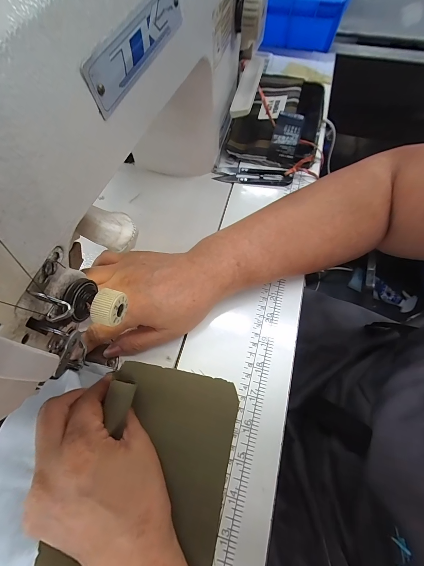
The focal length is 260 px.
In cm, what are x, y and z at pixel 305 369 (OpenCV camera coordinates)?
(15.5, 14.3, 42.3)

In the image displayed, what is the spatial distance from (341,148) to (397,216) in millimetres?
1029

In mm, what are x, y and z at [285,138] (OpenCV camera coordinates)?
(97, -191, 338)

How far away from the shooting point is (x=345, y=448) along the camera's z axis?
11.36 inches

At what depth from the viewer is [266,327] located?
0.258 metres

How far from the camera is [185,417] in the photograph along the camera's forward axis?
0.227m

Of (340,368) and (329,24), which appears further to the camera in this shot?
(329,24)

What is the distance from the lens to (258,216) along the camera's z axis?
257 mm

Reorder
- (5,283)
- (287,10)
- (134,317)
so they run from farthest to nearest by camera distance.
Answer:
(287,10), (134,317), (5,283)

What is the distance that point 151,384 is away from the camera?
0.237 meters

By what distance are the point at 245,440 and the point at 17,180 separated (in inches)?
9.21

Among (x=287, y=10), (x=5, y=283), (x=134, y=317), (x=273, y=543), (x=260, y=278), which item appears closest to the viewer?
(x=5, y=283)

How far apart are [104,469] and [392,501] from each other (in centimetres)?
20.2

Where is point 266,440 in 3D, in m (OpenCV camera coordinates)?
(0.046, 0.133, 0.216)

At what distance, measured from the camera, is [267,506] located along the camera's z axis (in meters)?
0.197

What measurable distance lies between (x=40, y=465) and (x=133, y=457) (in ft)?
0.181

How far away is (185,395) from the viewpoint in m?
0.235

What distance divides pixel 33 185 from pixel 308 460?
1.412ft

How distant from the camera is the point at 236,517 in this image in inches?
7.73

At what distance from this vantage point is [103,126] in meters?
0.125

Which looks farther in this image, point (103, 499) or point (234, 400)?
point (234, 400)

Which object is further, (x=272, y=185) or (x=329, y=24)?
(x=329, y=24)

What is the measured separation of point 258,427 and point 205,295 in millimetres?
124
